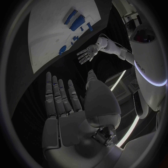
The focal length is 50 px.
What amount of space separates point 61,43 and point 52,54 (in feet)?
0.184

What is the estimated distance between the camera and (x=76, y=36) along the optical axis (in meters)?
0.214

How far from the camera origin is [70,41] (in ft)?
0.748

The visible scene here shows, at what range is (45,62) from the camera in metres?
0.178

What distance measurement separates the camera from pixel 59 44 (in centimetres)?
15.3

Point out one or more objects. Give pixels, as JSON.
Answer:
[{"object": "board", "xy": [45, 38]}]

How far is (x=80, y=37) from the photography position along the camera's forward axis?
0.287m

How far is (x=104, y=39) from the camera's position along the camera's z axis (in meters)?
0.344

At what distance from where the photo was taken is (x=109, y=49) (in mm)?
391

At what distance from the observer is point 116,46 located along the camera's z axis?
388mm

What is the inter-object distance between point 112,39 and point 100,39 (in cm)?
101.1

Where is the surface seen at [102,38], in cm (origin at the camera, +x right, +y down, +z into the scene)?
(18.6, -33.3, 33.9)

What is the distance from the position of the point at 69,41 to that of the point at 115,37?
1.324 metres

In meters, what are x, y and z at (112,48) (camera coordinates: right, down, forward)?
(0.314, -0.305, 0.389)
